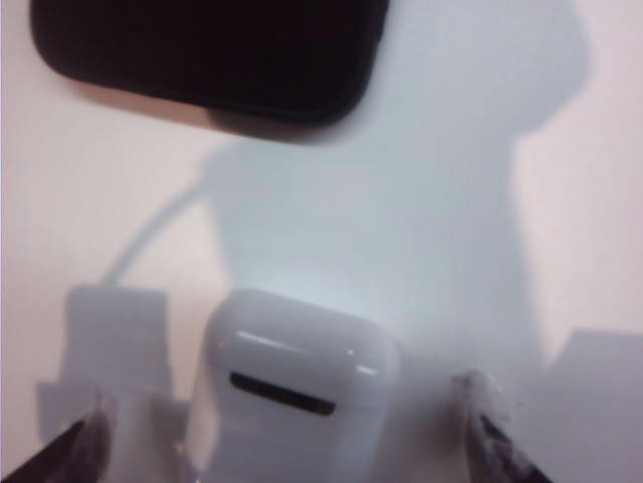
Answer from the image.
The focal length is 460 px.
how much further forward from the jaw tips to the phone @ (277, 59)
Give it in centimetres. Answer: 3.8 centimetres
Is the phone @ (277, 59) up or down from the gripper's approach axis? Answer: up
